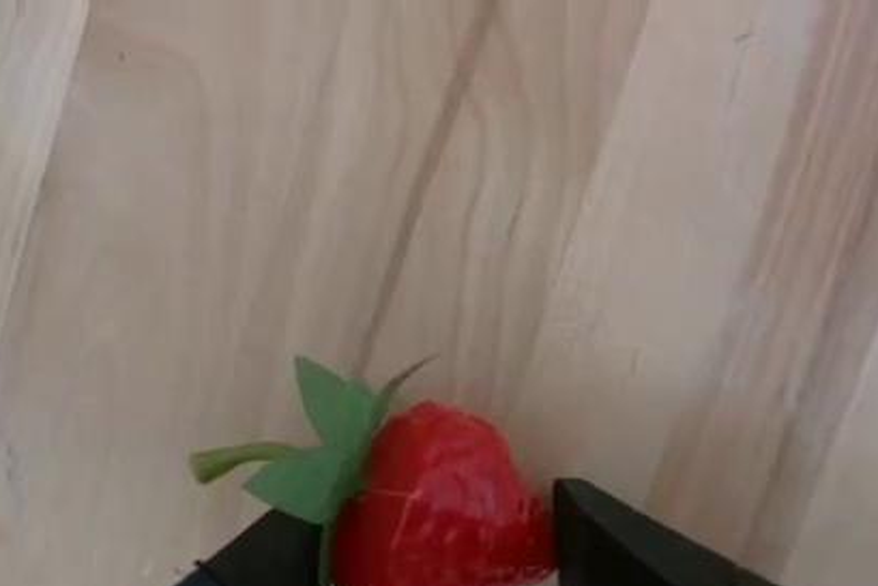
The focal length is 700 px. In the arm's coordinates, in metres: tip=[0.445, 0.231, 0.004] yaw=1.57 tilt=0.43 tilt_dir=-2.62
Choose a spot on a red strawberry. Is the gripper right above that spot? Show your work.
Red strawberry: at (426, 544)
Going straight down, the gripper lands at: (441, 508)
Gap right in the image ≈ 0.001 m
Gap up in the image ≈ -0.001 m
Image right, in the arm's axes = (cos(yaw), sin(yaw)) = (cos(1.57), sin(1.57)) = (0.001, 1.000)
Image up, in the arm's axes = (-sin(yaw), cos(yaw)) = (-1.000, 0.001)
Move = gap right × image right + gap up × image up = 0.001 × (0.001, 1.000) + (-0.001) × (-1.000, 0.001) = (0.001, 0.001) m
Target = tip + move = (0.445, 0.231) + (0.001, 0.001) = (0.446, 0.232) m
Length of the move = √(0.001² + 0.001²) = 0.001 m
Lined up (within 0.02 m)? 0.001 < 0.02, so yes
